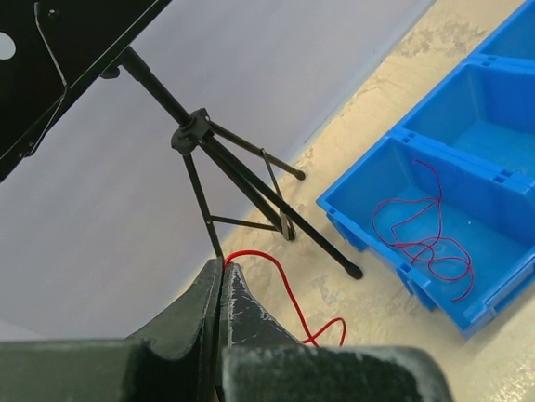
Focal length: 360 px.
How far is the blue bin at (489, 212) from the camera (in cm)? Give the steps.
Physical span ≈ 15.6 cm
Edge pixels: (397, 273), (485, 169)
Span in the image = √((485 − 397)² + (273 − 169)²) = 136 px
Distance = focal length × physical span / span in the image = 360 × 15.6 / 136 = 41.3 cm
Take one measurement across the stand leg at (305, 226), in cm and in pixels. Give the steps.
Physical span ≈ 29.9 cm
Edge pixels: (207, 141), (361, 275)
Span in the image = √((361 − 207)² + (275 − 141)²) = 204 px
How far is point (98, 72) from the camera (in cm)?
34.4
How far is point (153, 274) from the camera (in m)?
0.76
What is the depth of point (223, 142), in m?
0.73
